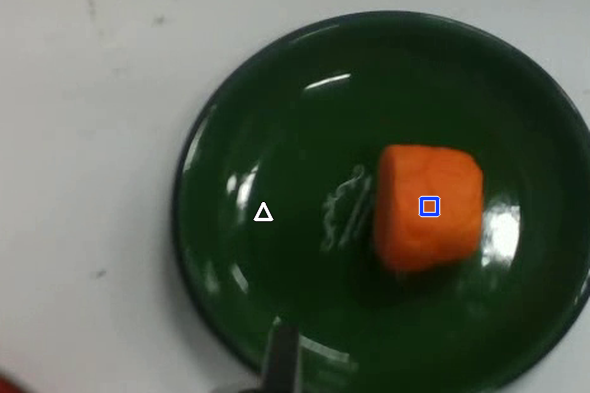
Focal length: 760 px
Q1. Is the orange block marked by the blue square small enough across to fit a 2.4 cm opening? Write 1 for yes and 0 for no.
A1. 0

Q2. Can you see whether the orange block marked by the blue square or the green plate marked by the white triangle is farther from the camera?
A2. the green plate

